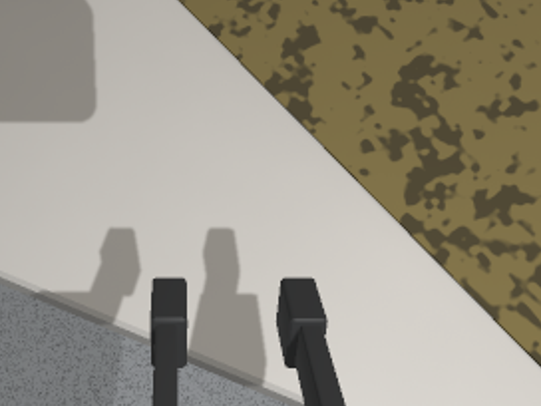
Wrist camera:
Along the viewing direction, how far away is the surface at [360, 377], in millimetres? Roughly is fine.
215
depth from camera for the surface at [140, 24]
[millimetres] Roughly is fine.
259
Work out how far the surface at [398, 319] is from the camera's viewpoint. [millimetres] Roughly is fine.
223
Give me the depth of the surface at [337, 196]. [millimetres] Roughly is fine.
238
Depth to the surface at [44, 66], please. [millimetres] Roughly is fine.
249
